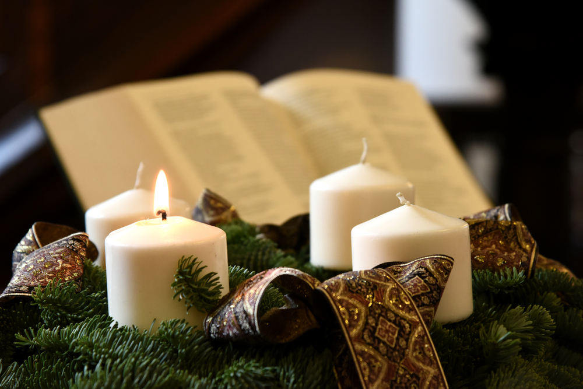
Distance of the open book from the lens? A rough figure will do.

29 inches from the camera.

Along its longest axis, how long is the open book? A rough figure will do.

14 inches.

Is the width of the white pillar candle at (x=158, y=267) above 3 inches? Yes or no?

No

